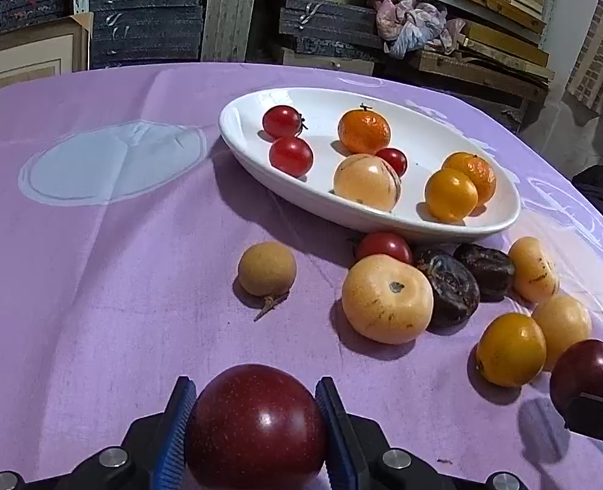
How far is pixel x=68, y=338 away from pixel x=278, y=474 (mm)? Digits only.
124

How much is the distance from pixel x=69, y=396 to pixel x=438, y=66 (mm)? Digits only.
1495

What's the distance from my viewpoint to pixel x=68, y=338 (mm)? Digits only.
149

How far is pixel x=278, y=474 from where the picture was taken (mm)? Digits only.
83

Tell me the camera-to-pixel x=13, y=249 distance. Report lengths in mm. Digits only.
187

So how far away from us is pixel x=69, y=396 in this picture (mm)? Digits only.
126

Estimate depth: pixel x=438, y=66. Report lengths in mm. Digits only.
1257

